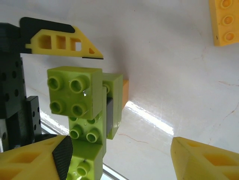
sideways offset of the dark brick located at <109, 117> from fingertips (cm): left by 1.0
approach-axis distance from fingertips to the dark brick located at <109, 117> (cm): 3.8
